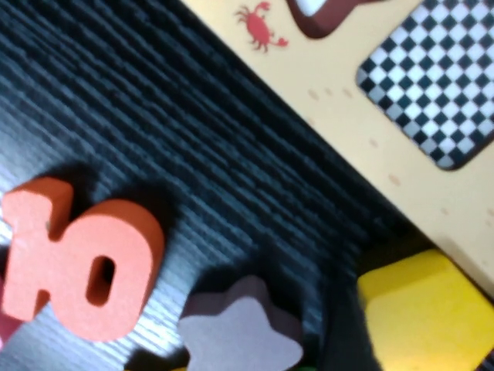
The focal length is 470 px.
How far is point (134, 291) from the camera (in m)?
0.10
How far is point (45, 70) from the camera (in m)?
0.10
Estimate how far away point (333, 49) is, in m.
0.09
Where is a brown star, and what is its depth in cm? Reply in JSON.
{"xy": [232, 330], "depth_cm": 10.3}
